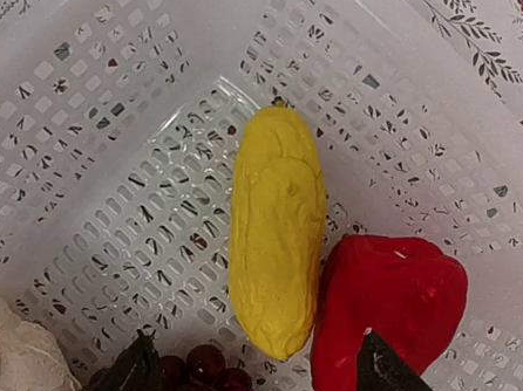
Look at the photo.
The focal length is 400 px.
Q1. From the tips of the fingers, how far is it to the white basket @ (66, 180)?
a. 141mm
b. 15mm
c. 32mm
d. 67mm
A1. a.

